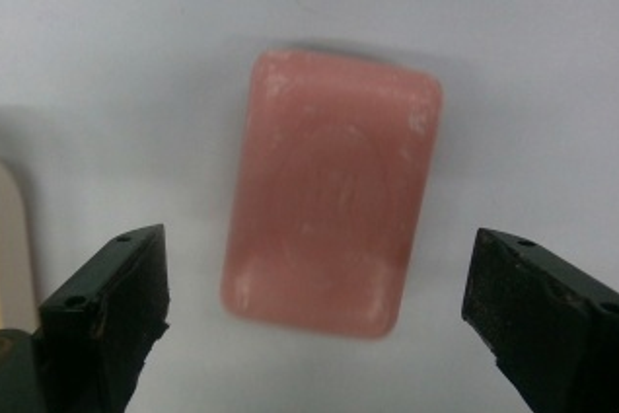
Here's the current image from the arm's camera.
Q: I'm about to grab the pink soap bar at pixel (x=329, y=228). How wide is it?
A: 2.0 inches
Q: If I'm looking through this camera, how far away is the pink soap bar at pixel (x=329, y=228)?
A: 4.6 inches
Q: Need the pink soap bar at pixel (x=329, y=228)'s length.
A: 3.0 inches
